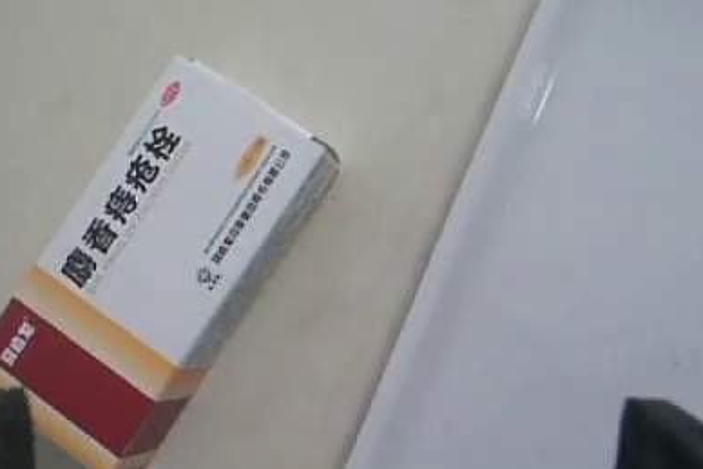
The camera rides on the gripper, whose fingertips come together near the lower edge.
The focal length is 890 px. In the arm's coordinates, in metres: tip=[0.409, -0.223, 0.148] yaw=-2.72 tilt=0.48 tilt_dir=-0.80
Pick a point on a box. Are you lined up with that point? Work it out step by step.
Box: pixel (156, 263)
Going straight down, the gripper lands at: (418, 366)
Gap right in the picture ≈ -0.079 m
Gap up in the picture ≈ 0.032 m
Picture right, in the arm's axes = (cos(yaw), sin(yaw)) = (cos(-2.72), sin(-2.72)) = (-0.912, -0.409)
Picture up, in the arm's axes = (-sin(yaw), cos(yaw)) = (0.409, -0.912)
Move = gap right × picture right + gap up × picture up = -0.079 × (-0.912, -0.409) + 0.032 × (0.409, -0.912) = (0.085, 0.003) m
New position = tip + move = (0.409, -0.223) + (0.085, 0.003) = (0.494, -0.220) m
Length of the move = √(0.085² + 0.003²) = 0.085 m
Lined up (within 0.02 m)? 0.085 ≥ 0.02, so no
